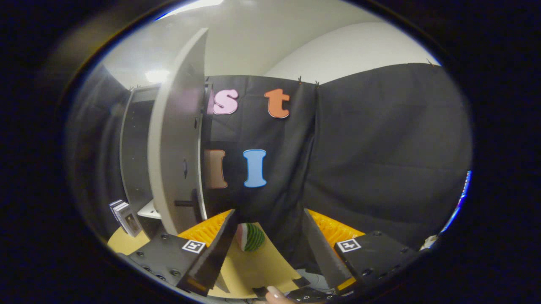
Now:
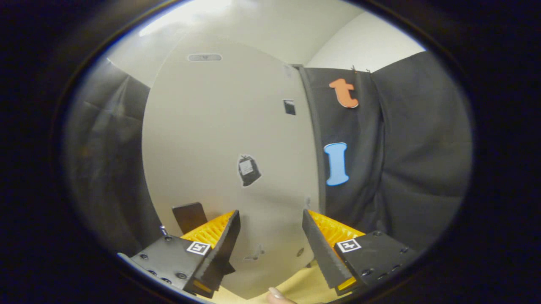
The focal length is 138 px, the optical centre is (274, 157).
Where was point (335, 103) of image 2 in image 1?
[264, 112]
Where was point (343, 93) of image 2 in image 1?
[275, 104]
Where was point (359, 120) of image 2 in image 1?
[285, 131]
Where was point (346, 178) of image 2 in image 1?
[264, 182]
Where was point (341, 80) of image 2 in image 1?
[279, 90]
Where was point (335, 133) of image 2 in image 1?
[257, 140]
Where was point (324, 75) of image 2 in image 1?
[264, 84]
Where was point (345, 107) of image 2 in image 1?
[273, 117]
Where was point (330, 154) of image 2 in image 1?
[248, 159]
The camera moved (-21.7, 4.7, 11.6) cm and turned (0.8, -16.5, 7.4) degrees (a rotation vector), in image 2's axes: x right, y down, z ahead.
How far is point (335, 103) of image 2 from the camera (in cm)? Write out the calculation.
Same point in image 1: (264, 112)
Lens distortion: too large to triangulate
Depth by eye ≈ 67.6 cm
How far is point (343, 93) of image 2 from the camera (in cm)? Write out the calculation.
Same point in image 1: (275, 104)
Lens distortion: too large to triangulate
Depth by eye ≈ 65.7 cm
